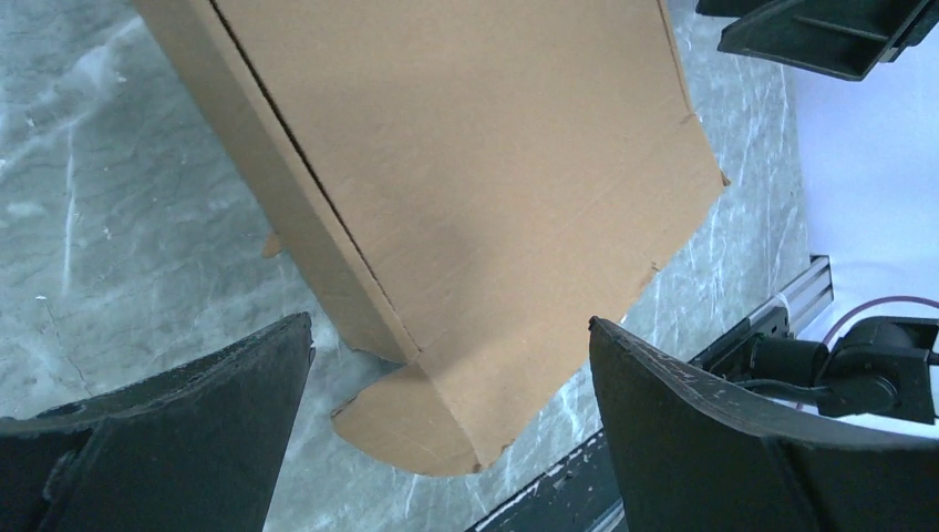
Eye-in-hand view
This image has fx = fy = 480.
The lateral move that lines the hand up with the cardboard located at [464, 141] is 0.4 cm to the right.
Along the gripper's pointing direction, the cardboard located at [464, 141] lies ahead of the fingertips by 8.5 cm.
